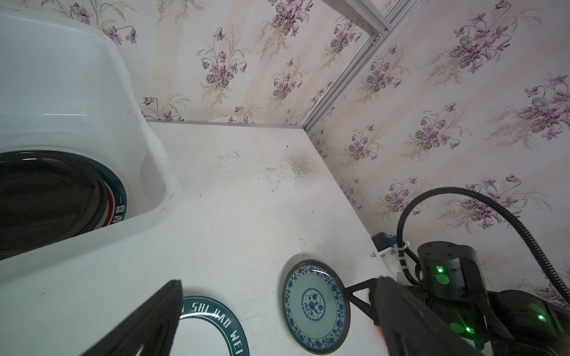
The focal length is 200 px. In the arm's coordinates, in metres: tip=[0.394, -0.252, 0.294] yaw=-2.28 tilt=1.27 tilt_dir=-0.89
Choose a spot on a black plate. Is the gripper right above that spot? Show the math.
Black plate: pixel (52, 189)
Spot straight below the gripper: (177, 343)
Offset right in the image ≈ -0.217 m
Offset up in the image ≈ 0.145 m
Image right, in the arm's axes = (cos(yaw), sin(yaw)) = (cos(-2.28), sin(-2.28)) = (-0.651, -0.759)
Image up, in the arm's axes = (-sin(yaw), cos(yaw)) = (0.759, -0.651)
Move = offset right × image right + offset up × image up = -0.217 × (-0.651, -0.759) + 0.145 × (0.759, -0.651) = (0.251, 0.070) m
Goal = tip + move = (0.394, -0.252) + (0.251, 0.070) = (0.645, -0.182) m
Length of the move = √(0.251² + 0.070²) = 0.261 m
Lined up (within 0.02 m)? 0.261 ≥ 0.02, so no
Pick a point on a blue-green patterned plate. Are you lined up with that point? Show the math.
Blue-green patterned plate: pixel (315, 302)
Spot straight below the gripper: (177, 343)
Offset right in the image ≈ 0.247 m
Offset up in the image ≈ 0.074 m
Image right, in the arm's axes = (cos(yaw), sin(yaw)) = (cos(-2.28), sin(-2.28)) = (-0.651, -0.759)
Image up, in the arm's axes = (-sin(yaw), cos(yaw)) = (0.759, -0.651)
Move = offset right × image right + offset up × image up = 0.247 × (-0.651, -0.759) + 0.074 × (0.759, -0.651) = (-0.105, -0.236) m
Goal = tip + move = (0.394, -0.252) + (-0.105, -0.236) = (0.289, -0.488) m
Length of the move = √((-0.105)² + (-0.236)²) = 0.258 m
Lined up (within 0.02 m)? 0.258 ≥ 0.02, so no
